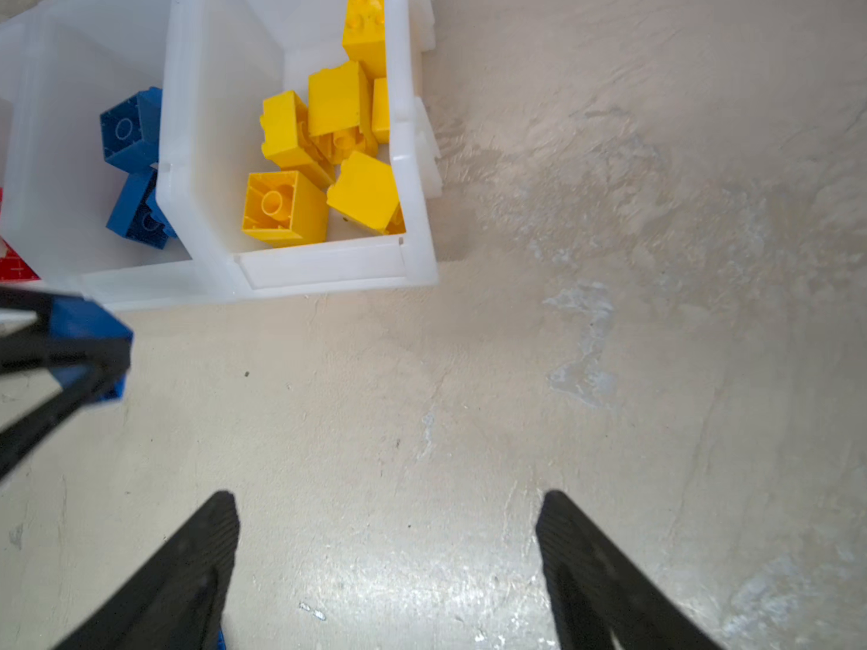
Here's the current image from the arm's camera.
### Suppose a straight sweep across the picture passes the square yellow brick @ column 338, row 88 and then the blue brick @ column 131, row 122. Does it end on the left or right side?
left

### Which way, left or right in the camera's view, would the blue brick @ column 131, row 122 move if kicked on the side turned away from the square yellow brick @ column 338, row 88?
right

